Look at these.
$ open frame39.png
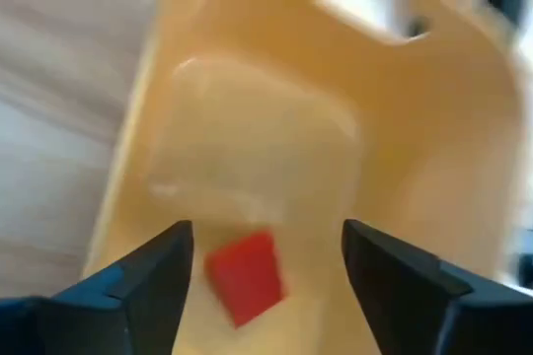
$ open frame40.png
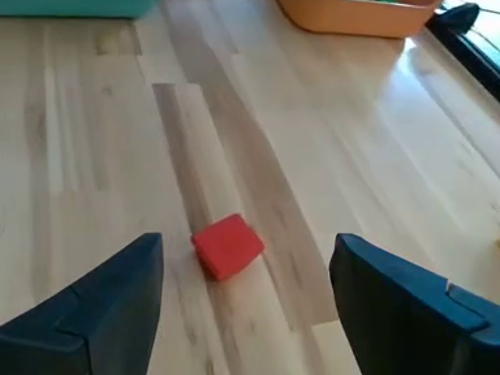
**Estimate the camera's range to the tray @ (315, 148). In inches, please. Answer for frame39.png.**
Around 7.0 in.

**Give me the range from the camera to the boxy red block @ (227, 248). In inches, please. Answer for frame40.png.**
I'd estimate 10.1 in.

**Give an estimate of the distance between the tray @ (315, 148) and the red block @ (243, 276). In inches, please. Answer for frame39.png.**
About 3.1 in.

